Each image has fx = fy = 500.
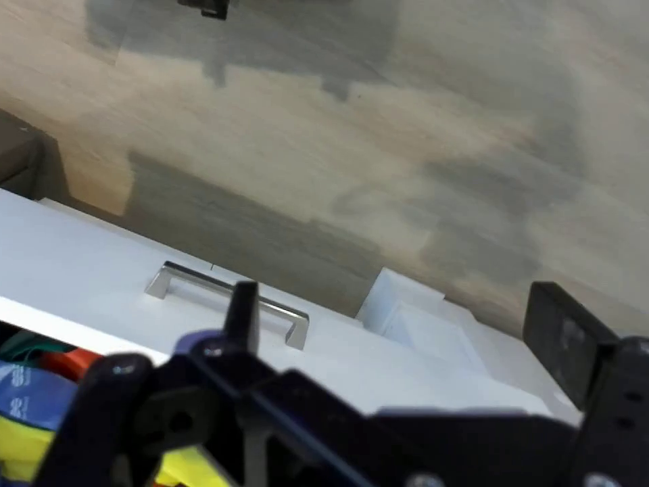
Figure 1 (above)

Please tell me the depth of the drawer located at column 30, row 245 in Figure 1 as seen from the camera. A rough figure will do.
Around 40 centimeters
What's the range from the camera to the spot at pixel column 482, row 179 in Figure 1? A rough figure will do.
Around 116 centimeters
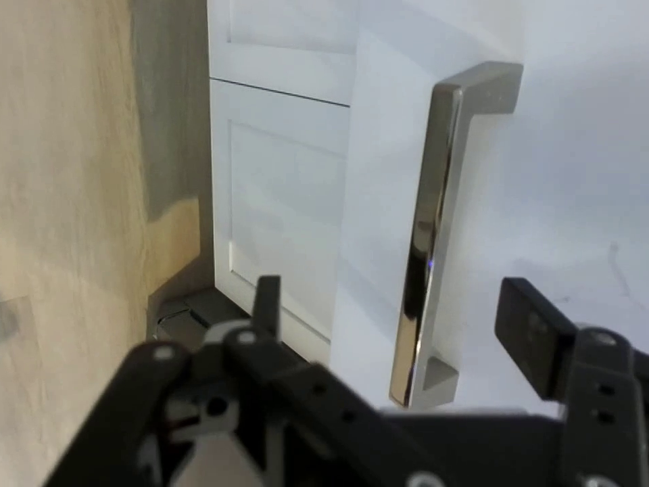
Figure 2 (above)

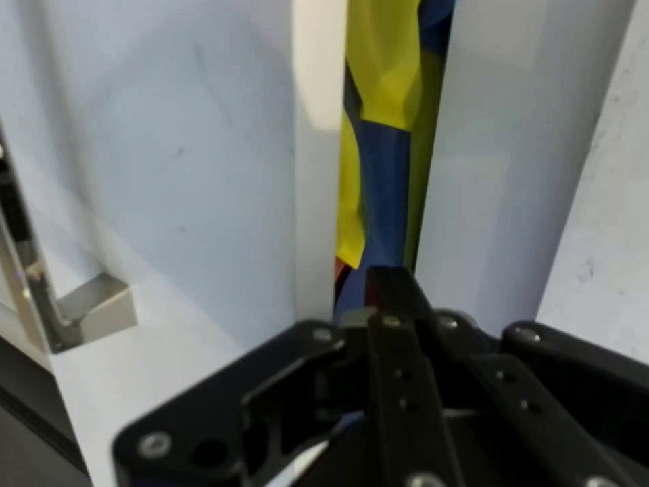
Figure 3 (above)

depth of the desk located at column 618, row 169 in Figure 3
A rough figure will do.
Around 17 centimeters
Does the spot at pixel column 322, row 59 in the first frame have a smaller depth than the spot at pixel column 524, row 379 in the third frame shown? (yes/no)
No
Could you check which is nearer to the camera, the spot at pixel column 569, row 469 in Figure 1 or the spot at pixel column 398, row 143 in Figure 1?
The spot at pixel column 569, row 469 in Figure 1
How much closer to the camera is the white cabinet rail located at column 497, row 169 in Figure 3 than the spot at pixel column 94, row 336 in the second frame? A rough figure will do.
70 centimeters
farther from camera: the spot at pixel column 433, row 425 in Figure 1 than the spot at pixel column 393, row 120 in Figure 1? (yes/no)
No
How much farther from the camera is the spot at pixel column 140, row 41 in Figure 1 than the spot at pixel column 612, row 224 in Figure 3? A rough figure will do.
83 centimeters
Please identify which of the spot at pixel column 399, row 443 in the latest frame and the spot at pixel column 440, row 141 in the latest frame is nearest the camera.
The spot at pixel column 399, row 443 in the latest frame
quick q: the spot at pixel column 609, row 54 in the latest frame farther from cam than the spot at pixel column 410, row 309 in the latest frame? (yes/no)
Yes
